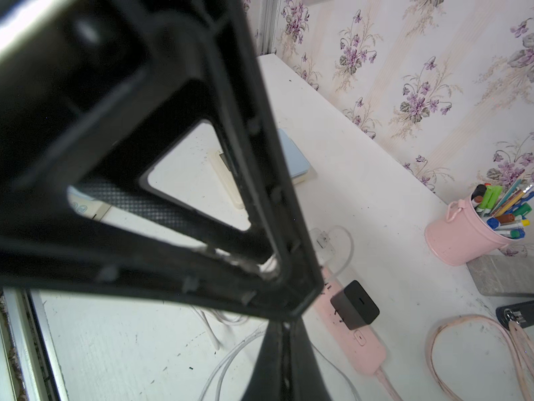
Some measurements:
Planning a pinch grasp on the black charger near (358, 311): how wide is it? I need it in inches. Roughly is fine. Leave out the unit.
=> 2
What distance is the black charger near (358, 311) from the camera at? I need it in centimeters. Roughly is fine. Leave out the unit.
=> 28
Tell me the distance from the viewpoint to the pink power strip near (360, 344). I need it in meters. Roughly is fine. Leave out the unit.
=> 0.31
